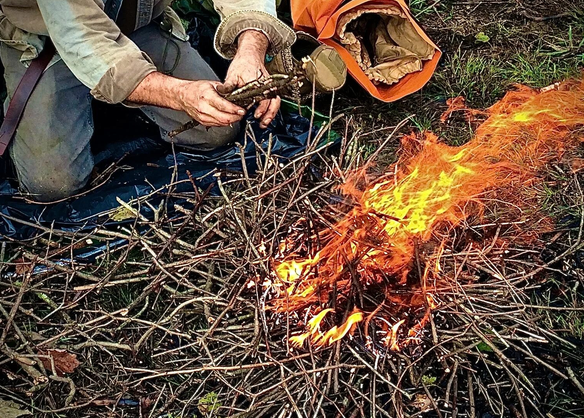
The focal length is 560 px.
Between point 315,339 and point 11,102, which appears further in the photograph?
point 11,102

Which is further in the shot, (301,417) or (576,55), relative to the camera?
(576,55)

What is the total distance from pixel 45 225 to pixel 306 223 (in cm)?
144

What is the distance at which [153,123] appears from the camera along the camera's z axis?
3480 millimetres

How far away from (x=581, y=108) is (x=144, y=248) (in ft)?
8.89

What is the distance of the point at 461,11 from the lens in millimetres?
4310

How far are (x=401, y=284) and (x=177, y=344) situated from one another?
999 millimetres

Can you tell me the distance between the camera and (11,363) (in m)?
2.40

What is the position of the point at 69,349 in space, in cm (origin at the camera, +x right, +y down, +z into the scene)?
(-94, 60, 240)

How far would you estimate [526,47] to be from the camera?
13.0 feet

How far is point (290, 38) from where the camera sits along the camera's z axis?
10.2 feet

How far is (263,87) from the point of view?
232cm

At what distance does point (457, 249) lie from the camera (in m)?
2.67

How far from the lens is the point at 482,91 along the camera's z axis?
3667 millimetres

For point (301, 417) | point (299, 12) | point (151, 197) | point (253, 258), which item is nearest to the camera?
point (301, 417)

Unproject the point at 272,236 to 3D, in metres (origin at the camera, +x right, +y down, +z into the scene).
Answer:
(-0.09, 0.12, 2.51)

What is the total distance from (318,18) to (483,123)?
3.94 ft

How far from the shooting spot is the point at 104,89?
256cm

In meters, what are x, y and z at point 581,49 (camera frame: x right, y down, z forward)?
(2.00, -1.10, 3.83)

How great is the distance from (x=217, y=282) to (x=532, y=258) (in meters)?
1.50

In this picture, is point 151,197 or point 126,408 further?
point 151,197

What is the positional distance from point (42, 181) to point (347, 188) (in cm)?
171

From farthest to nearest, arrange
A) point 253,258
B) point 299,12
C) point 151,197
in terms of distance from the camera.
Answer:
1. point 299,12
2. point 151,197
3. point 253,258
